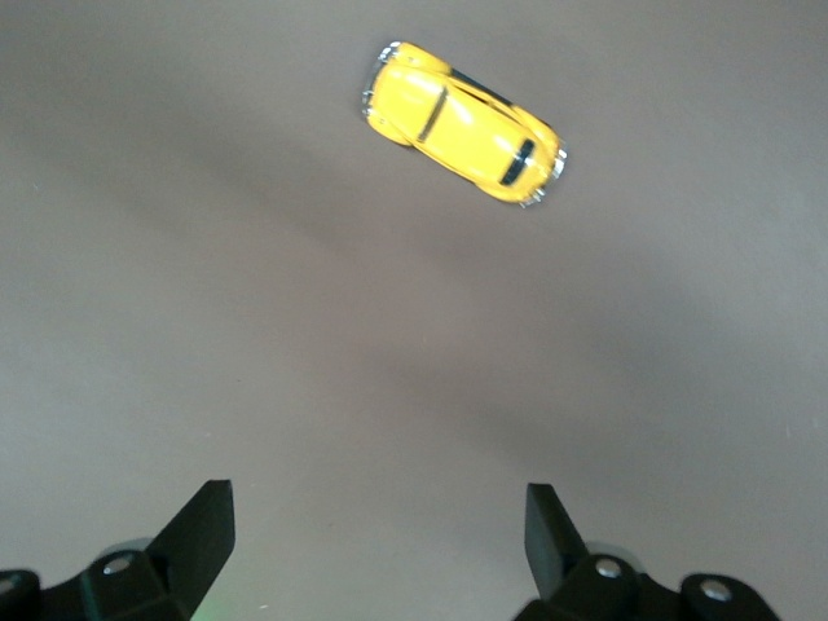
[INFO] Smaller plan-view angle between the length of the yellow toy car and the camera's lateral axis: 27°
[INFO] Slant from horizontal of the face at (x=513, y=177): 29°
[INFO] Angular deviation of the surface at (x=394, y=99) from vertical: 69°
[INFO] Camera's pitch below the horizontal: 66°
